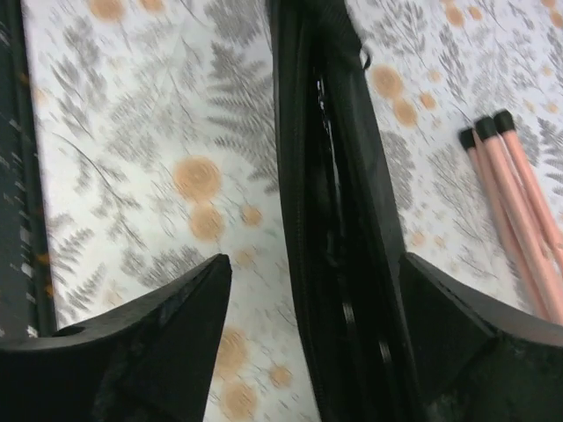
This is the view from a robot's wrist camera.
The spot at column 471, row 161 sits 42.6 centimeters from the camera.
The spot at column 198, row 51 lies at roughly 36.8 centimeters from the camera.
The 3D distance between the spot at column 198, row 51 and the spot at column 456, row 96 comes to 30.0 centimeters.
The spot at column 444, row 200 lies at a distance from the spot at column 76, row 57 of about 37.7 centimeters.
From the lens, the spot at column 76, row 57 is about 33.7 centimeters away.
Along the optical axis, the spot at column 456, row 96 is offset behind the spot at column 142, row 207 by 12.2 centimeters.
